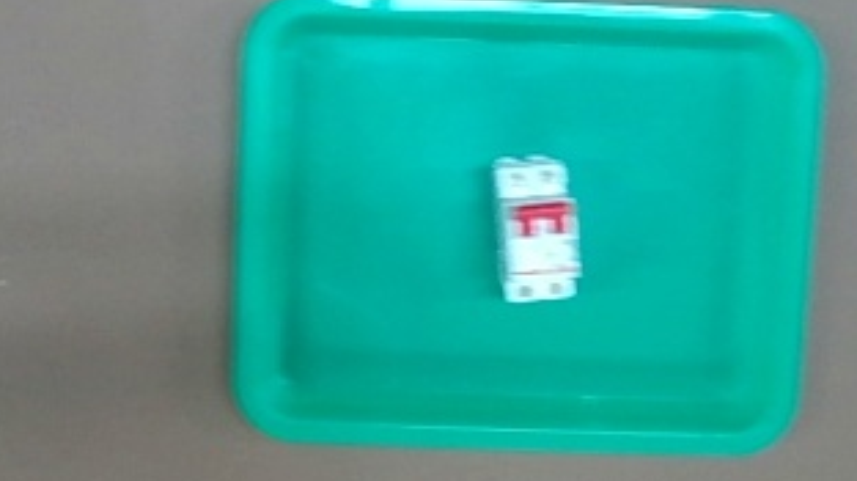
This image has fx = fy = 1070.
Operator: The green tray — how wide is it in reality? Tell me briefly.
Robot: Probably around 33.0 cm.
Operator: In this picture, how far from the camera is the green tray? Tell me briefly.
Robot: 64.7 cm from the camera.
